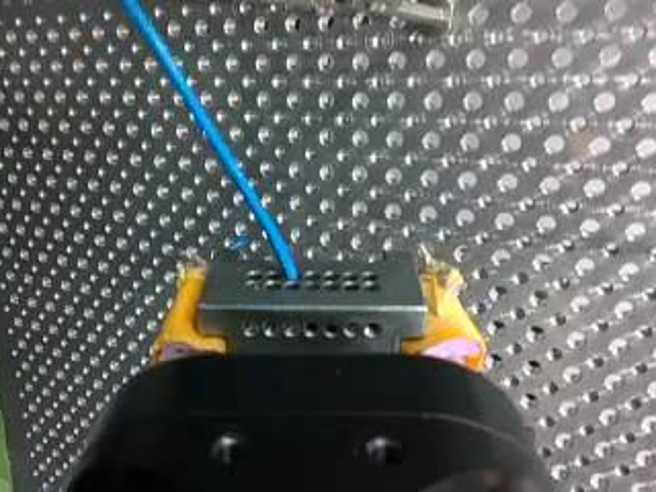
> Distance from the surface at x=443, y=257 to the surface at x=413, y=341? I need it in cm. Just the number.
23.0
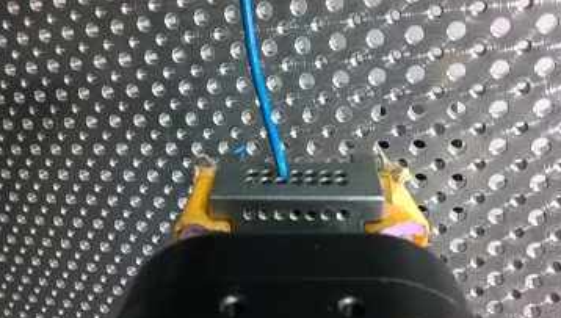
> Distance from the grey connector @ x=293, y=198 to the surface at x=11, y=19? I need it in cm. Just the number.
30.1
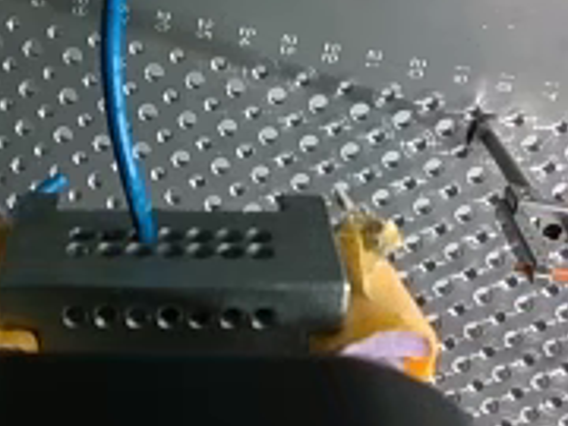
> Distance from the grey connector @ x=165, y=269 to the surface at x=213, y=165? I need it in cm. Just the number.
35.7
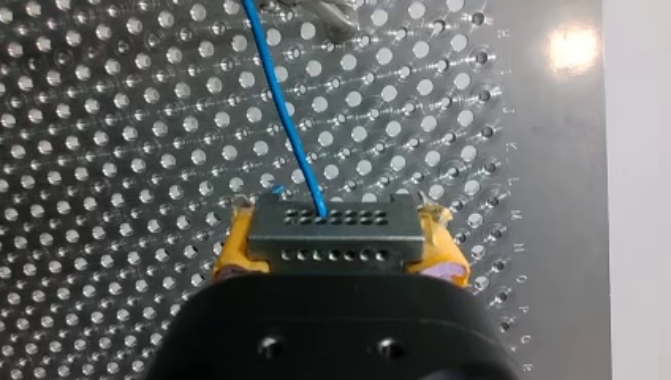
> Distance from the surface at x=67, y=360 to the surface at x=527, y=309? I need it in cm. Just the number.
32.4
